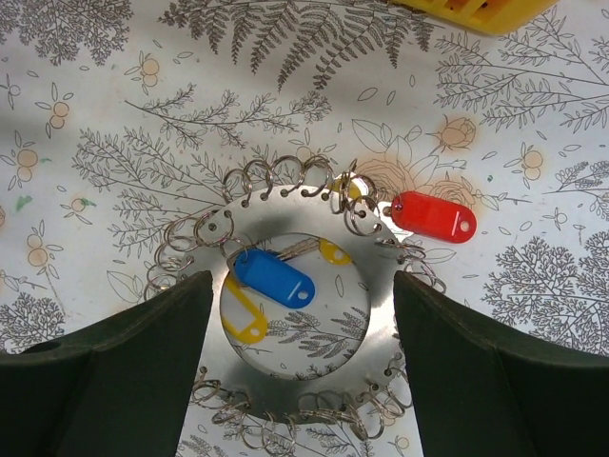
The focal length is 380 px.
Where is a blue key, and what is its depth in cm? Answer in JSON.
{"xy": [259, 268], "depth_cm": 20.7}
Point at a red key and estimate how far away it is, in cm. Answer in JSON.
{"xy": [423, 214], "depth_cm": 20.1}
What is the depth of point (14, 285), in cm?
23.0
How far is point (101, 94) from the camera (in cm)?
22.2
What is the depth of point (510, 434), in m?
0.07
